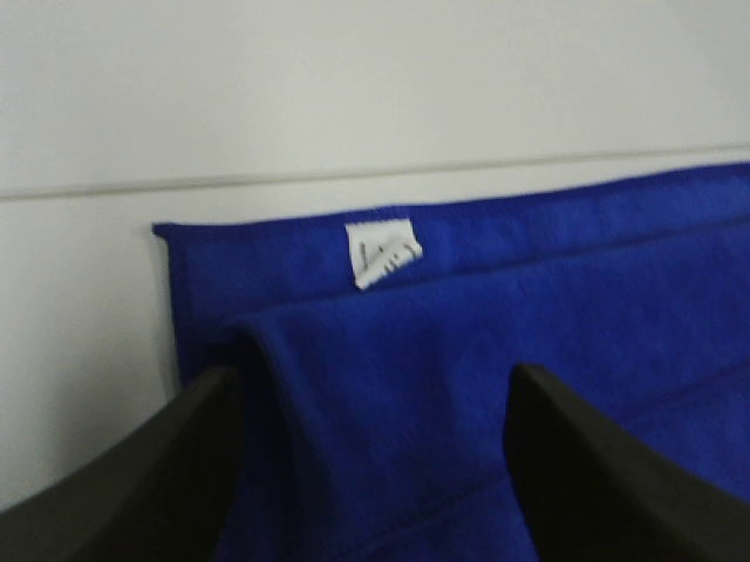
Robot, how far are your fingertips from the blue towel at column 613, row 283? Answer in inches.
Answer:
5.4 in
